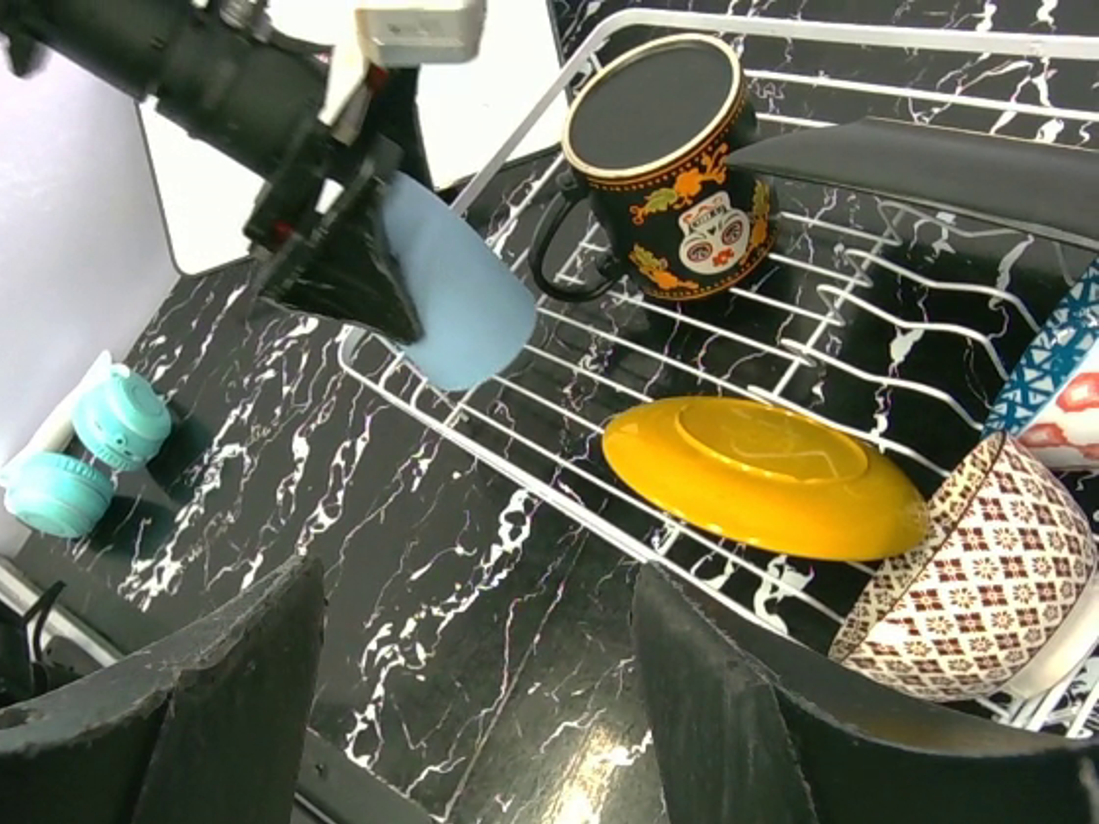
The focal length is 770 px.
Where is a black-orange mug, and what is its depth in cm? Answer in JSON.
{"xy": [656, 122], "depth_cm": 41.2}
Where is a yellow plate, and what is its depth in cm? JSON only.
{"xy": [760, 475], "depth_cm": 32.0}
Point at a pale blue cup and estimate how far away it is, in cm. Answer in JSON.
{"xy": [477, 312], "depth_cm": 40.1}
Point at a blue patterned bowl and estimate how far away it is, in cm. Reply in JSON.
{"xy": [1056, 352], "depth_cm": 36.3}
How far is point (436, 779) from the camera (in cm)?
44.6
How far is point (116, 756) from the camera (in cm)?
6.7
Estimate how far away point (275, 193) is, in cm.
32.8
